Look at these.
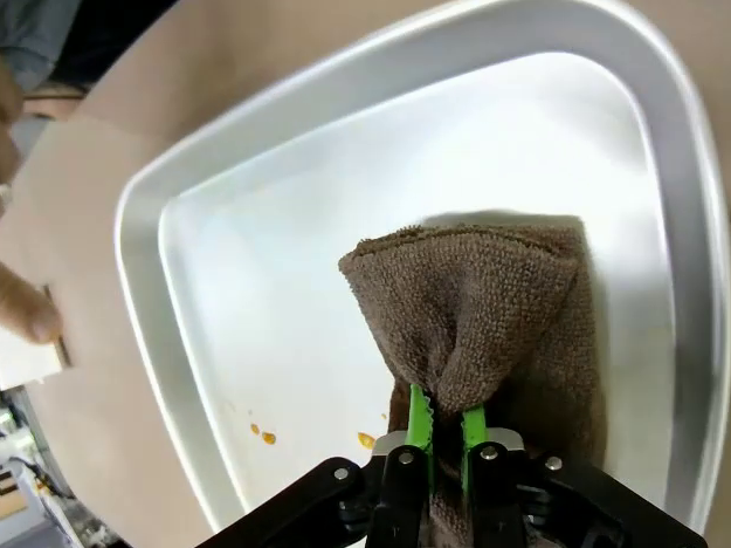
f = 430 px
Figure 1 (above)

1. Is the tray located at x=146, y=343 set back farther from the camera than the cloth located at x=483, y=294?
Yes
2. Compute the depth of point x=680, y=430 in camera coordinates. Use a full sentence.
As far as I can tell, point x=680, y=430 is 118 mm from the camera.
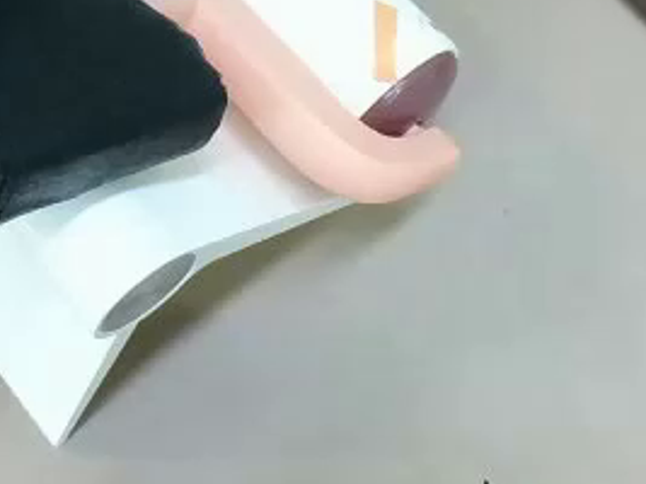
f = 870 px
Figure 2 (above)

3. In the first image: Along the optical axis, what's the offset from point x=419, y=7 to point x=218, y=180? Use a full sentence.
Along the viewing axis, point x=218, y=180 lies beyond point x=419, y=7 by 71 mm.
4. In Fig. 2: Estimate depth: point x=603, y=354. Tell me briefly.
The photo places point x=603, y=354 at a depth of 238 mm.
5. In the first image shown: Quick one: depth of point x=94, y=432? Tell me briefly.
Point x=94, y=432 has a depth from the camera of 432 mm.
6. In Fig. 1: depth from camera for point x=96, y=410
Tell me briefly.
The z-distance from the camera to point x=96, y=410 is 403 mm.
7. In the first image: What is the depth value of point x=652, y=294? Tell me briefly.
Point x=652, y=294 appears at a camera distance of 120 mm.
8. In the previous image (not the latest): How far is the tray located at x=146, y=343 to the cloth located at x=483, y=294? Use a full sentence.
Taking depth into account, the tray located at x=146, y=343 and the cloth located at x=483, y=294 are 215 mm apart.
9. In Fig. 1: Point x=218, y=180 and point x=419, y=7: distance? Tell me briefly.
Between point x=218, y=180 and point x=419, y=7, the distance is 131 mm.
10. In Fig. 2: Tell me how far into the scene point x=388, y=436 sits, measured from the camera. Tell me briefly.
The scene depth at point x=388, y=436 is 234 mm.
